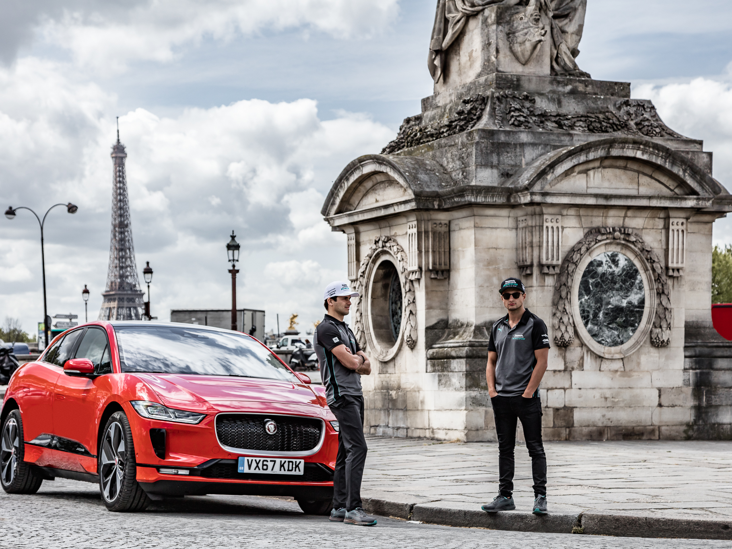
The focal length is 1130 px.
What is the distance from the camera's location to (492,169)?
1471 centimetres

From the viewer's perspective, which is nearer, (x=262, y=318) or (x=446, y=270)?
(x=446, y=270)

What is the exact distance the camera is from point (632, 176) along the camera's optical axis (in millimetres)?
14998

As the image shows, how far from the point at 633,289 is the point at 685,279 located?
100 centimetres

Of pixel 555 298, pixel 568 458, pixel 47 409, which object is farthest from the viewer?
pixel 555 298

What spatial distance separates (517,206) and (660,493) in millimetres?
6419

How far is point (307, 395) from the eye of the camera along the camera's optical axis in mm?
8868

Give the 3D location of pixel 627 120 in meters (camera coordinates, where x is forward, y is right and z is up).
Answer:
(15.87, 3.66, 2.16)

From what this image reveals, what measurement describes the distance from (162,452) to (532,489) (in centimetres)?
322

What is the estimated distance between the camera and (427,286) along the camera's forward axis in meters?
15.1

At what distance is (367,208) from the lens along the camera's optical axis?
53.4 feet

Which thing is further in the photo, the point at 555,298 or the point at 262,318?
the point at 262,318

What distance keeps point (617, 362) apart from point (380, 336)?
3.48 metres

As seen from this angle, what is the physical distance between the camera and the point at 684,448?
44.4 feet

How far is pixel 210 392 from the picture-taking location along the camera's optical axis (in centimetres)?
832

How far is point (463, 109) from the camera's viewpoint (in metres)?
15.4

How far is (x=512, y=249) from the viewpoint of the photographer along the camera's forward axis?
14800mm

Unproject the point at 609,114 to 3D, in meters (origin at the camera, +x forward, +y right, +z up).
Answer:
(15.82, 3.40, 2.24)

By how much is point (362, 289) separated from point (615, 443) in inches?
177

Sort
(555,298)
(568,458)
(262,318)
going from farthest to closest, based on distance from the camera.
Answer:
(262,318) → (555,298) → (568,458)

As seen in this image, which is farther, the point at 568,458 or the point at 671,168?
the point at 671,168

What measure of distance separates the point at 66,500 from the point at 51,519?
163 centimetres

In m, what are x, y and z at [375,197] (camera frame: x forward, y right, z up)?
(16.28, 0.14, 1.11)
